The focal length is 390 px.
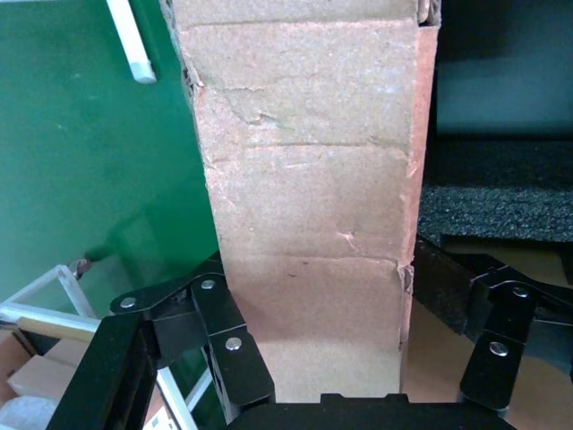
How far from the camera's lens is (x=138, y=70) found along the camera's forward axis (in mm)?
1152

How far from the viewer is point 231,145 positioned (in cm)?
10.9

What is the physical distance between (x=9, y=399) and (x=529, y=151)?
1596mm

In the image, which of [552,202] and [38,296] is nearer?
[552,202]

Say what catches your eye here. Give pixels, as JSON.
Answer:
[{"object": "box", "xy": [311, 206]}]

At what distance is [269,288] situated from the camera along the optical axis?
0.417ft

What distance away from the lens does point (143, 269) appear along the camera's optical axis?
1765 millimetres

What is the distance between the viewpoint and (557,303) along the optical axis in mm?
106

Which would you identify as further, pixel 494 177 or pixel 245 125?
pixel 494 177

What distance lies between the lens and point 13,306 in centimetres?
144.4

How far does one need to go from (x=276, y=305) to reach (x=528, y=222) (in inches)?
8.37

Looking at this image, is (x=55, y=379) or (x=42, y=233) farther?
(x=42, y=233)

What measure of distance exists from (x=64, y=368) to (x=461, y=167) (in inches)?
49.91

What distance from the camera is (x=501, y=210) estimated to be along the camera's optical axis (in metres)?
0.26

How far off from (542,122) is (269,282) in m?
0.30

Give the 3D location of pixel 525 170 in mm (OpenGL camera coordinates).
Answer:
(174, 32, -272)

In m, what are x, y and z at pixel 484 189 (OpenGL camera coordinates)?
(0.136, 0.018, -0.259)

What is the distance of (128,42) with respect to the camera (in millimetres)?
1108
